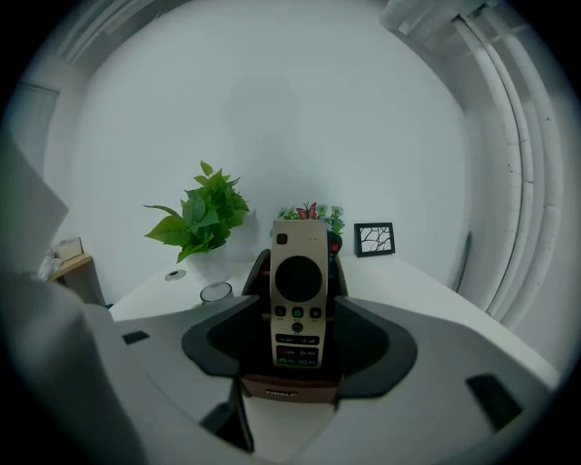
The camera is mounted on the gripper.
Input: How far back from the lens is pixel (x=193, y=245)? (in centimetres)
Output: 23.7
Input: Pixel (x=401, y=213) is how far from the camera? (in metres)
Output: 0.441
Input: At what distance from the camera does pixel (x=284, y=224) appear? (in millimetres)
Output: 102
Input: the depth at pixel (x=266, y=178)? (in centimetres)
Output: 40.1
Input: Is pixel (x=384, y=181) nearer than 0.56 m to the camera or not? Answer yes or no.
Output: Yes
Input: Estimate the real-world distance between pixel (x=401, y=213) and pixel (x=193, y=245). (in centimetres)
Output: 65.0
